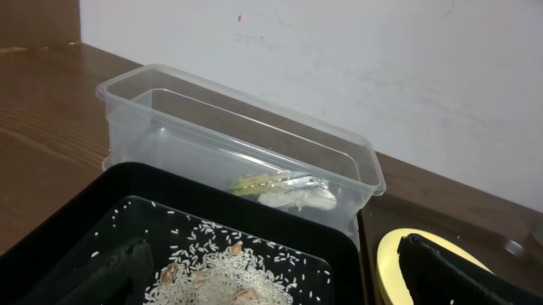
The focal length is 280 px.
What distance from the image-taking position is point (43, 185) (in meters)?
0.279

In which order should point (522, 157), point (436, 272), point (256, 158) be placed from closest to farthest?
point (436, 272) → point (256, 158) → point (522, 157)

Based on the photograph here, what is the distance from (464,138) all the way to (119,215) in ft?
2.074

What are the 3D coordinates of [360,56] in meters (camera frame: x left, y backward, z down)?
(-0.167, -0.530, -0.188)

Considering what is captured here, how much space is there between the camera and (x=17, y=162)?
29.3 centimetres

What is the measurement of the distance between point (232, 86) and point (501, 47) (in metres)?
0.510

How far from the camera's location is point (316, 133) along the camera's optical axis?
38.7cm

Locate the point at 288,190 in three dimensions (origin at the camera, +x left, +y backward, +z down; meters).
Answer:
(-0.017, -0.310, 0.041)

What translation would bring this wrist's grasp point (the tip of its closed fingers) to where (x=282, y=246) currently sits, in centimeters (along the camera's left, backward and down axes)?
(-1.1, -21.0, 7.0)

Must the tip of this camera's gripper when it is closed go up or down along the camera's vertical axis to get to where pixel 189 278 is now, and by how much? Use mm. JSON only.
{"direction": "down", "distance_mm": 77}

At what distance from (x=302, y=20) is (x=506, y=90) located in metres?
0.405

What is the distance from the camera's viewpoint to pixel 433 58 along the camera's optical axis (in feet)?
1.671

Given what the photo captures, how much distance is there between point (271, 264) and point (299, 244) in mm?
40

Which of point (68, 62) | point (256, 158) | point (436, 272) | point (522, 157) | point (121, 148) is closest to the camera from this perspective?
point (436, 272)

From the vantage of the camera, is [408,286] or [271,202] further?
[271,202]

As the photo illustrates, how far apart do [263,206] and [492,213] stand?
0.510 meters

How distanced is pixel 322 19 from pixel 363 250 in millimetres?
410

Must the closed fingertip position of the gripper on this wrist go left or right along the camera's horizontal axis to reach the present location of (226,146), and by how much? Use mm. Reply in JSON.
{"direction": "left", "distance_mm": 46}

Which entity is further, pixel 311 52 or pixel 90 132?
pixel 311 52

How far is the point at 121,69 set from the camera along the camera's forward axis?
56.4cm

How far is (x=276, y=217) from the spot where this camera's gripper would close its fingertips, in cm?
20.3

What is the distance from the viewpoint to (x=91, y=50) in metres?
0.597

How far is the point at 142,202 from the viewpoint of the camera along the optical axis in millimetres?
296

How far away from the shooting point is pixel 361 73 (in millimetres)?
543

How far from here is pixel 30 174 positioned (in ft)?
0.934

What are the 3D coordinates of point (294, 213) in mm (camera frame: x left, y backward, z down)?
(-25, -321, 70)

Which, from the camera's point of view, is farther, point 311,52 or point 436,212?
point 311,52
